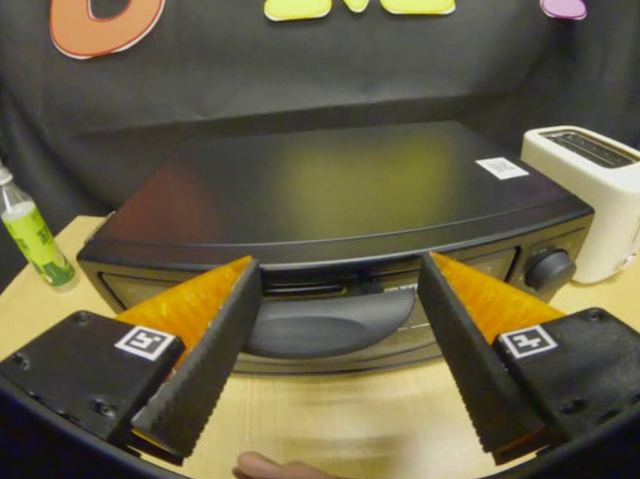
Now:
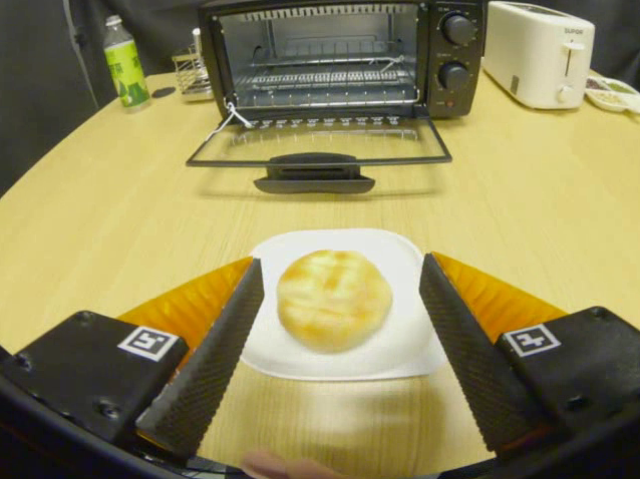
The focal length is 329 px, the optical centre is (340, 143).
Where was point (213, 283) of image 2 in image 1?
on the gripper
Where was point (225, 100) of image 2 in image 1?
hidden
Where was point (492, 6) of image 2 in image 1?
[532, 146]
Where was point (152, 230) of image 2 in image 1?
out of view
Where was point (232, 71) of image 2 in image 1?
hidden
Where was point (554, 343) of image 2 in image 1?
on the gripper
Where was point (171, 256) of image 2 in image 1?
out of view
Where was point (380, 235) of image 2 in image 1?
out of view
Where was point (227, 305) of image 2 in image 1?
on the gripper
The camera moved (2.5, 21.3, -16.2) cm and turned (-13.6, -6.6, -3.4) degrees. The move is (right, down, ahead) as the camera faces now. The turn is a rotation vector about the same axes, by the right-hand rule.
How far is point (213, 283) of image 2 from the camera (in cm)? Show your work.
In image 1: it moves with the camera, so can't triangulate
Depth ≈ 11.6 cm
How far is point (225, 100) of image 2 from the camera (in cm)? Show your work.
In image 1: hidden, so can't triangulate
Depth ≈ 39.7 cm
